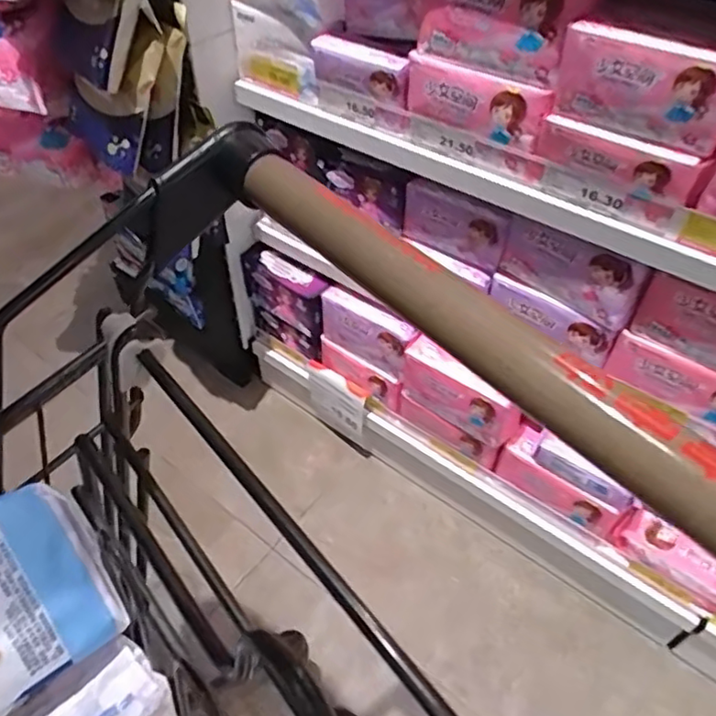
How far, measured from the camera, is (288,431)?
132.7cm

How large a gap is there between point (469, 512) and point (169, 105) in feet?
2.80

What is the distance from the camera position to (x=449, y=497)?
1155mm

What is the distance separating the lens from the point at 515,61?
66.0 cm

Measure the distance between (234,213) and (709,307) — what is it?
82.4cm

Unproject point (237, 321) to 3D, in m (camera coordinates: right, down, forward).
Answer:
(-0.261, -0.079, 1.305)

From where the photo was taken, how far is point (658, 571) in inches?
36.28

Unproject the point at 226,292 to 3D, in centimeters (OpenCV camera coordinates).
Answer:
(-26.9, -13.3, 123.3)

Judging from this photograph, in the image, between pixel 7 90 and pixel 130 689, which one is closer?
pixel 130 689

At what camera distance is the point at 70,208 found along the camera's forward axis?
68.55 inches

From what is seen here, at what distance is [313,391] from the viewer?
1.26 meters

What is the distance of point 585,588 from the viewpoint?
1070 millimetres

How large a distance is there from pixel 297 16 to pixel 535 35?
0.35 m

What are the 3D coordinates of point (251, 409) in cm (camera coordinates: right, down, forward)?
(-24.6, 11.9, 138.7)

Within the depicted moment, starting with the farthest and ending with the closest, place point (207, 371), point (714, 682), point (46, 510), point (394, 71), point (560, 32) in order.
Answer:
point (207, 371) → point (714, 682) → point (394, 71) → point (560, 32) → point (46, 510)

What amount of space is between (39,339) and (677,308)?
1.47 meters

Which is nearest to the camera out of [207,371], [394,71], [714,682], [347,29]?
[394,71]

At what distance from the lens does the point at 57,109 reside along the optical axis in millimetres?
1005

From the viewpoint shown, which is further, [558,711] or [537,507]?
[537,507]

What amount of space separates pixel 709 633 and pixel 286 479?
76.2 centimetres

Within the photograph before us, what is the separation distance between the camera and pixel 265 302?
121.0cm

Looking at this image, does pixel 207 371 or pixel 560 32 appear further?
pixel 207 371

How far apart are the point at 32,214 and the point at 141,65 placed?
3.847 ft
